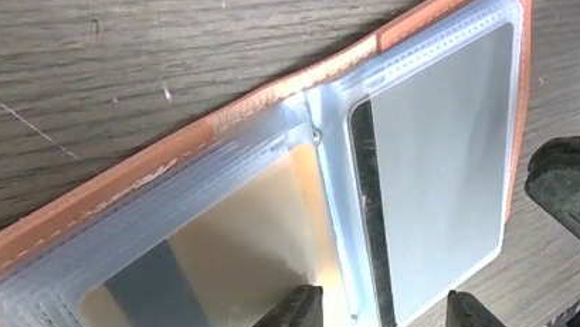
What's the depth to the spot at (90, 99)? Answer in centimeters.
Close to 11.0cm.
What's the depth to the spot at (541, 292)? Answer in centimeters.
Close to 29.3cm.
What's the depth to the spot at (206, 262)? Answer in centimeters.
Close to 13.1cm.
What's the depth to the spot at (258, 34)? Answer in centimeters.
Close to 12.4cm.
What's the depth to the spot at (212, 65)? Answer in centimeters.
Close to 12.1cm.
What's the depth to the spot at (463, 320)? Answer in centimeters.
Close to 11.2cm.
